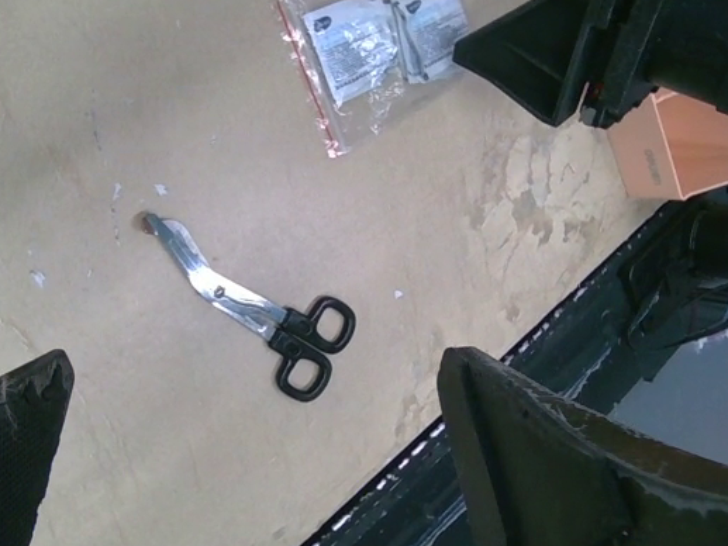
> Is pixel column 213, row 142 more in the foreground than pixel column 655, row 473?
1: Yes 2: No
2: No
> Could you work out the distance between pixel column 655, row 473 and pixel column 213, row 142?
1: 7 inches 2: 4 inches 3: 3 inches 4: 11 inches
4: 11 inches
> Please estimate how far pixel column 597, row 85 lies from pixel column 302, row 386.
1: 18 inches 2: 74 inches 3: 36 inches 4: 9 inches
4: 9 inches
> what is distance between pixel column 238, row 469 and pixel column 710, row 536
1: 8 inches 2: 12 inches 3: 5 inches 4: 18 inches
2: 12 inches
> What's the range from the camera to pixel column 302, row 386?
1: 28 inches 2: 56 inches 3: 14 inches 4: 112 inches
3: 14 inches
